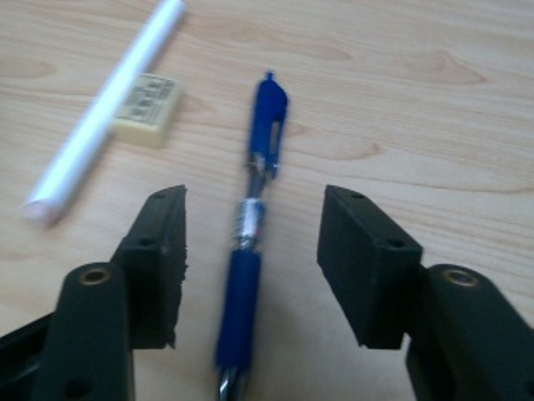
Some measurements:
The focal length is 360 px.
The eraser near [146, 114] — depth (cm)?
15.4 centimeters.

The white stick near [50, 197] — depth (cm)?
13.6 centimeters.

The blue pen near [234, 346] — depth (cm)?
11.3 centimeters.

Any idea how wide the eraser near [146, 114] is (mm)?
21 millimeters.

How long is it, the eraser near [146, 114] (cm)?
3.3 centimeters.

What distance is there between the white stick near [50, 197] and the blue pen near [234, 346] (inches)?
3.4 inches.

